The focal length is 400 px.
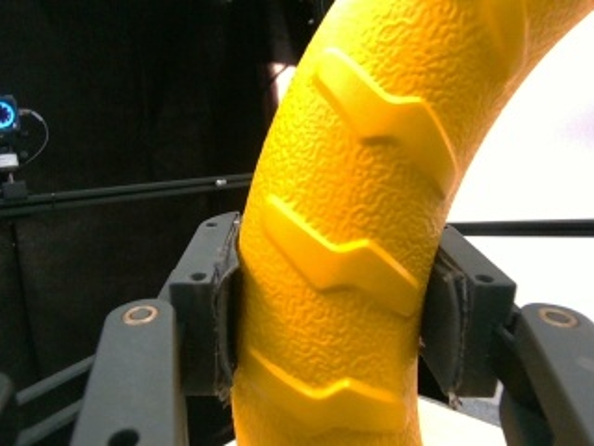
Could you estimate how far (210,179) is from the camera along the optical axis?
3.795ft

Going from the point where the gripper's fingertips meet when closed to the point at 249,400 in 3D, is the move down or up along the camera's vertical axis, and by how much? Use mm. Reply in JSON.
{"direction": "down", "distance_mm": 29}

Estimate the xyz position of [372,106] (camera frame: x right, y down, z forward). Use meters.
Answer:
(0.012, -0.018, 0.064)

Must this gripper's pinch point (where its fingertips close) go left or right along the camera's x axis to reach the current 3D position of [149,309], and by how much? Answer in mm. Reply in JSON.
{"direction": "left", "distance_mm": 32}

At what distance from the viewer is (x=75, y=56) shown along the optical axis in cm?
101.1

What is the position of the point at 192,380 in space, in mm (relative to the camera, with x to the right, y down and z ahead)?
(-20, 29, 75)

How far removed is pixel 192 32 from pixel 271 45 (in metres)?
0.30

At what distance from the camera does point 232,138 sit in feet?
4.33

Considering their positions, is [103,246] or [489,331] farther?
[103,246]

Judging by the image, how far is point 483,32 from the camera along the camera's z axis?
0.06 metres

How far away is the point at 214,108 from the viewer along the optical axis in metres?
1.27

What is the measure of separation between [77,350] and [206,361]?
46.09 inches

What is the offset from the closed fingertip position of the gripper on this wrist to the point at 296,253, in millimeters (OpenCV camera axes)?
(-7, -1, -42)

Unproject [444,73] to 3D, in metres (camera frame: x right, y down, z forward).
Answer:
(0.023, -0.023, 0.063)

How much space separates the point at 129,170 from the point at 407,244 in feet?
3.77

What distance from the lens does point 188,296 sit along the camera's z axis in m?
0.07

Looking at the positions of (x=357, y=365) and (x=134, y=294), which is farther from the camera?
(x=134, y=294)

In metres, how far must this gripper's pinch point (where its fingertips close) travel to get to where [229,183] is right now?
1.10

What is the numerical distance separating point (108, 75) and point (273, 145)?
46.23 inches

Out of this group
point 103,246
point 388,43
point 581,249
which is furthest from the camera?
point 581,249

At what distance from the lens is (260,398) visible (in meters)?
0.08

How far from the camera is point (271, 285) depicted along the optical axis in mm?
74

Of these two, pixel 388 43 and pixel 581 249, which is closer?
pixel 388 43

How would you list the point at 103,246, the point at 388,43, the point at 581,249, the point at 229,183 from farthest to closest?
the point at 581,249
the point at 229,183
the point at 103,246
the point at 388,43

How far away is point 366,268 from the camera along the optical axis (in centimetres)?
6.9

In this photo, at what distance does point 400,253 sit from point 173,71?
4.146ft

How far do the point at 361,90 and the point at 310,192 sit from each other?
0.02 metres
